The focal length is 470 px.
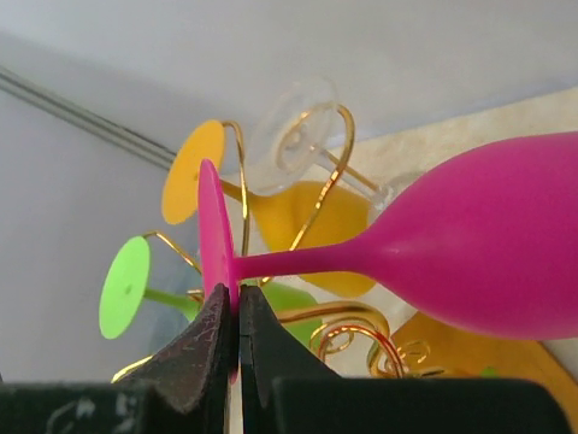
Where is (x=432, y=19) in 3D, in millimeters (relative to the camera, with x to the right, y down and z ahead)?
(150, -206, 508)

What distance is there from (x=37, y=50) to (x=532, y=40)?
0.707m

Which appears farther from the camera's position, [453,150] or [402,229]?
[453,150]

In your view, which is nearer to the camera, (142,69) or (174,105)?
(142,69)

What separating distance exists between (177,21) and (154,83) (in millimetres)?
182

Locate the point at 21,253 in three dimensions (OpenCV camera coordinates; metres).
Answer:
(-0.495, 0.068, 0.832)

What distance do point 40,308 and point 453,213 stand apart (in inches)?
34.64

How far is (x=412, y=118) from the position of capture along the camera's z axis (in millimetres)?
669

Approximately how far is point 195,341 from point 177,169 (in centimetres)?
25.7

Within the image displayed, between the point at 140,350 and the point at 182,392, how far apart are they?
3.208ft

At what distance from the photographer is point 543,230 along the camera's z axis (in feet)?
0.484

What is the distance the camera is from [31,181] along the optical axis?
0.852 m

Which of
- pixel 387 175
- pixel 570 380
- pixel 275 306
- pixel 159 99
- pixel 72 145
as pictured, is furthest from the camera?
pixel 72 145

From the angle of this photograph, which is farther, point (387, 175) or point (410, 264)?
point (387, 175)

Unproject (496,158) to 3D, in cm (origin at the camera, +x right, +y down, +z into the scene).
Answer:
(7.1, -2.0, 16.8)

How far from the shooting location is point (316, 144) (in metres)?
0.234

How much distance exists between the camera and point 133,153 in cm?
98.1

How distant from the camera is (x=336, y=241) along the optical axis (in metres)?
0.348

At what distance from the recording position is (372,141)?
28.42 inches

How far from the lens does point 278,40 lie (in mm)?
596

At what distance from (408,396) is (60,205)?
96.2cm

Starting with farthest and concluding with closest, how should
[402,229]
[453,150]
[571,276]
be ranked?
[453,150]
[402,229]
[571,276]

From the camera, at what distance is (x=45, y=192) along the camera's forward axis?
34.10 inches
